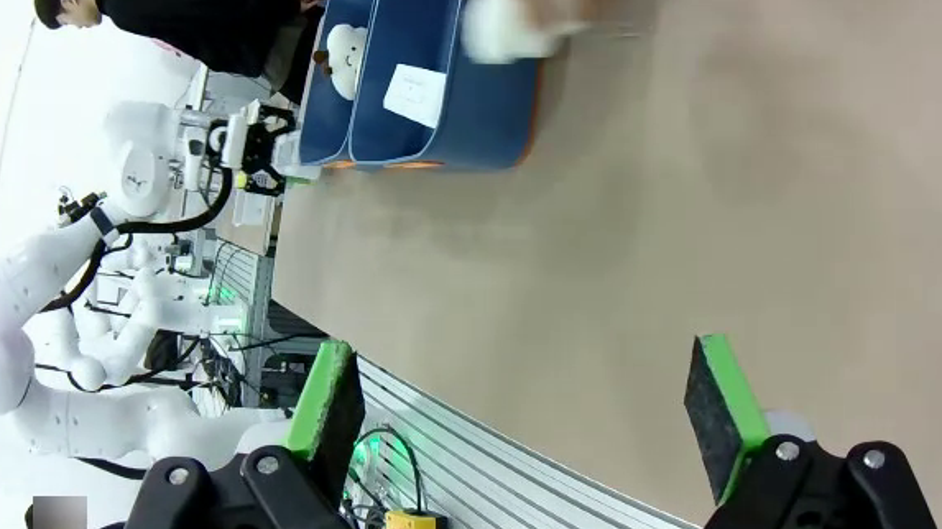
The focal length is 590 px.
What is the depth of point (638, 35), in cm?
43.5
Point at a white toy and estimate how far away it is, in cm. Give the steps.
Position in the image: (346, 41)
Endpoints: (337, 89), (349, 26)
Span in the image = √((349 − 337)² + (89 − 26)²) = 64 px
Physical span ≈ 8.5 cm
Distance = focal length × physical span ÷ span in the image = 590 × 8.5 ÷ 64 = 78.4 cm
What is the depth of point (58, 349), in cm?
156.4
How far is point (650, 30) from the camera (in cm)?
42.5
